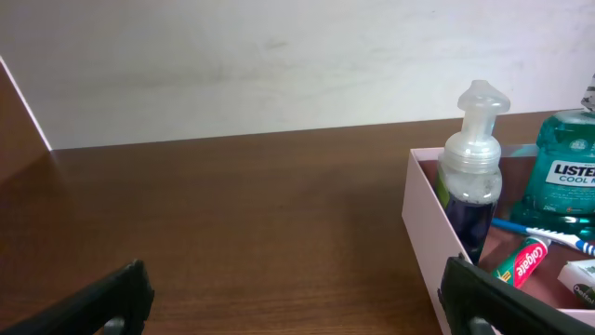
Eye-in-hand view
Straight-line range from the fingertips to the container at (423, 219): 9.1 inches.
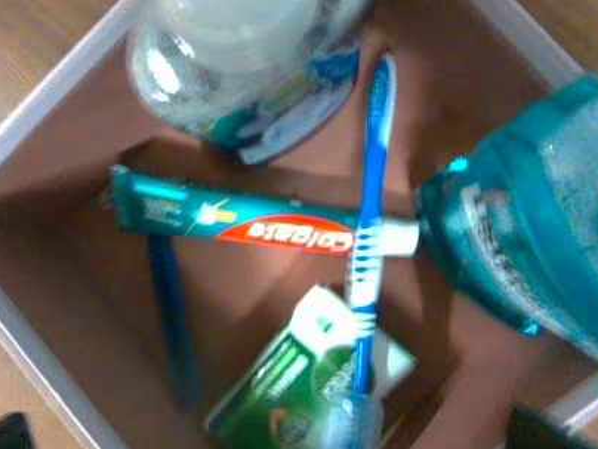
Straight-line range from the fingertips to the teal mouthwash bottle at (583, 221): 3.2 inches.
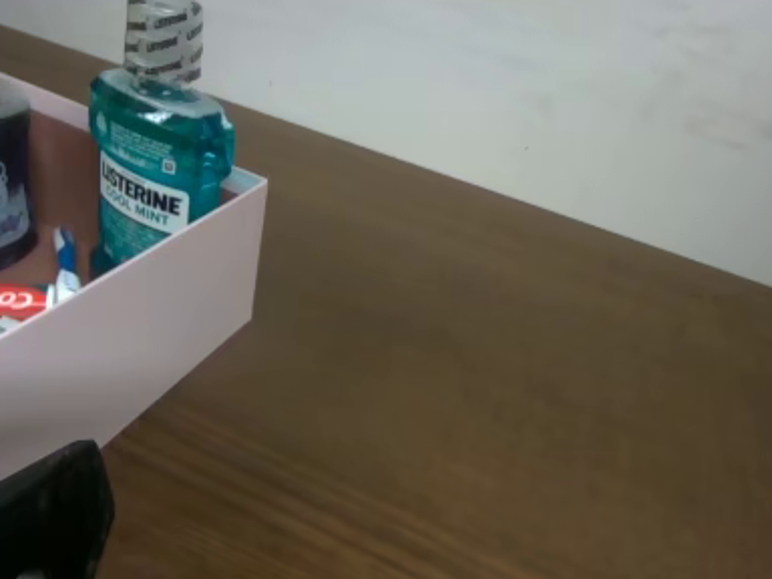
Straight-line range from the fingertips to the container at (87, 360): 8.1 inches.
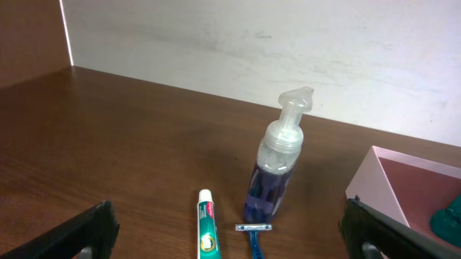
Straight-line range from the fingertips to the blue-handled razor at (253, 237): 8.3 inches.
